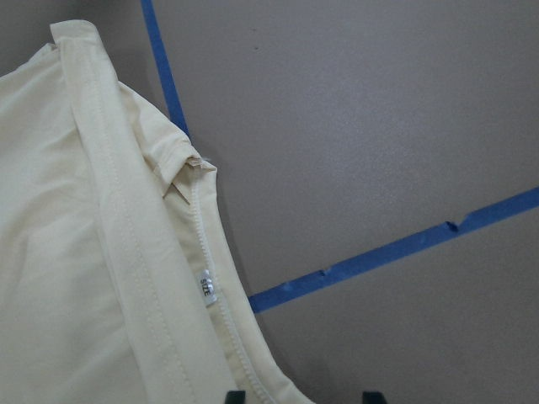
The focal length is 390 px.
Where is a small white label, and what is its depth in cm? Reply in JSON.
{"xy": [203, 277], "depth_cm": 22.5}
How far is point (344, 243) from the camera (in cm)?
21.8
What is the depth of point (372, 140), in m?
0.24
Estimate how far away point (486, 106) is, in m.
0.24
